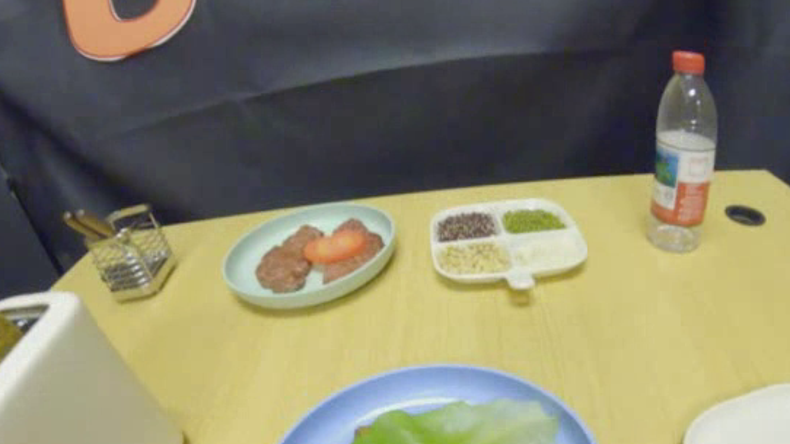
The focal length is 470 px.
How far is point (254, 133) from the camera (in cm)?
73.9
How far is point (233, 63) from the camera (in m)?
0.675
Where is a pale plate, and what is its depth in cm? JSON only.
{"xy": [325, 214], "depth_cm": 59.9}
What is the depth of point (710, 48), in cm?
53.0
